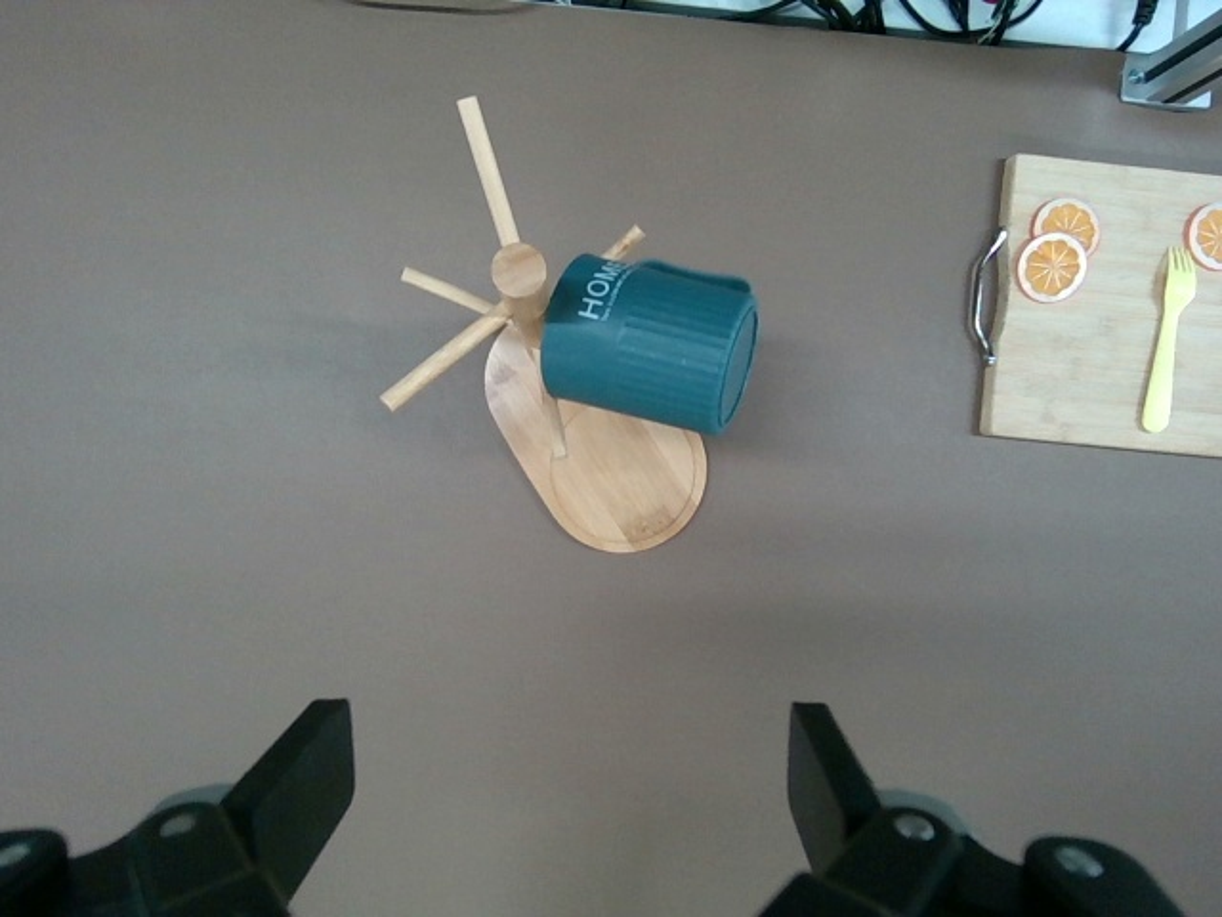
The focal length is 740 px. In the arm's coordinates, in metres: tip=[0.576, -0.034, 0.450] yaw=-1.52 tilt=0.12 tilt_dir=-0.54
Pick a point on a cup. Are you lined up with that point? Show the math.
Cup: at (646, 346)
Going straight down, the gripper lands at: (570, 547)
Offset right in the picture ≈ 0.039 m
Offset up in the picture ≈ 0.124 m
Picture right, in the arm's axes = (cos(yaw), sin(yaw)) = (cos(-1.52), sin(-1.52)) = (0.051, -0.999)
Picture up, in the arm's axes = (-sin(yaw), cos(yaw)) = (0.999, 0.051)
Move = offset right × picture right + offset up × picture up = 0.039 × (0.051, -0.999) + 0.124 × (0.999, 0.051) = (0.126, -0.033) m
New position = tip + move = (0.576, -0.034) + (0.126, -0.033) = (0.702, -0.067) m
Length of the move = √(0.126² + (-0.033)²) = 0.130 m
Lined up (within 0.02 m)? 0.130 ≥ 0.02, so no
